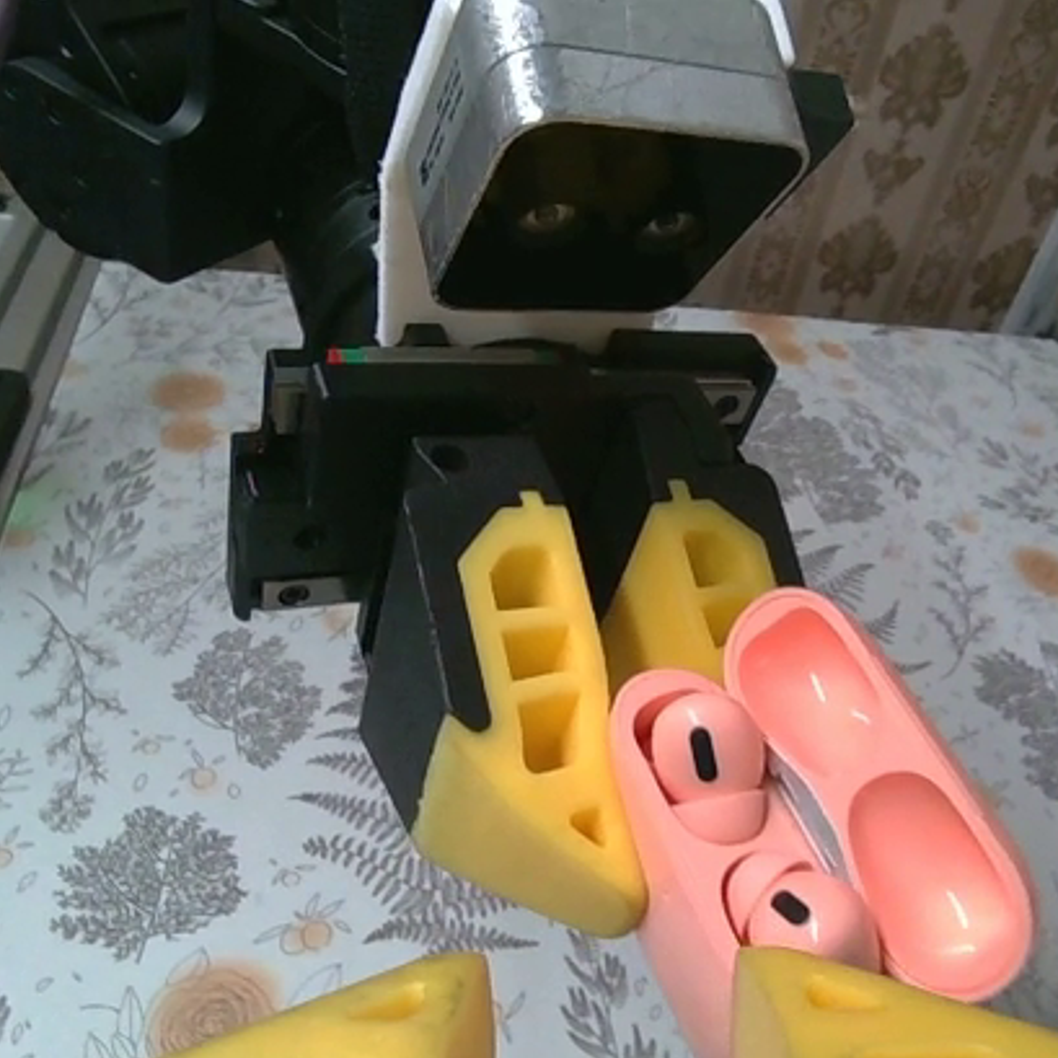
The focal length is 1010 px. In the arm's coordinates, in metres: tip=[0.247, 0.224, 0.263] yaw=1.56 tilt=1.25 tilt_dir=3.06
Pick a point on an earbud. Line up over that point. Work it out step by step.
Earbud: pixel (707, 741)
Going straight down, the gripper lands: below the image
Error right in the image ≈ 0.017 m
Error up in the image ≈ 0.042 m
Image right, in the arm's axes = (cos(yaw), sin(yaw)) = (cos(1.56), sin(1.56)) = (0.011, 1.000)
Image up, in the arm's axes = (-sin(yaw), cos(yaw)) = (-1.000, 0.011)
Move = error right × image right + error up × image up = 0.017 × (0.011, 1.000) + 0.042 × (-1.000, 0.011) = (-0.042, 0.017) m
New position = tip + move = (0.247, 0.224) + (-0.042, 0.017) = (0.205, 0.241) m
Distance to move = √((-0.042)² + 0.017²) = 0.045 m
Lined up already (within 0.02 m)? 0.045 ≥ 0.02, so no
